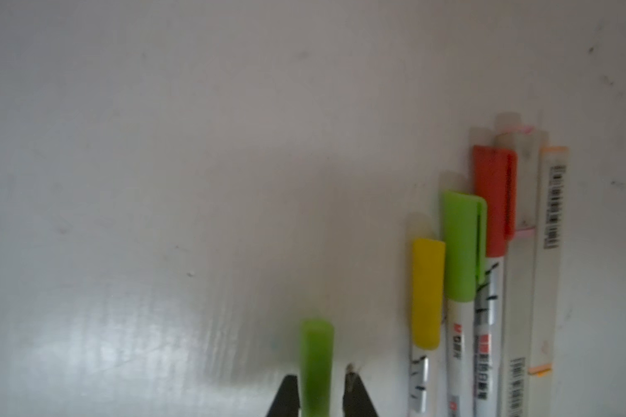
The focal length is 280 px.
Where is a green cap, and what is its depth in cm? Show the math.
Location: (462, 206)
Endpoints: (463, 193), (463, 301)
Apparent size = 301 − 193 = 108 px
True size ≈ 4.1 cm
Distance = focal length × true size / apparent size = 280 × 4.1 / 108 = 10.6 cm
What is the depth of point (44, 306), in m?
0.087
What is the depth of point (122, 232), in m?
0.088
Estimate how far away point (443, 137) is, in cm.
10.9
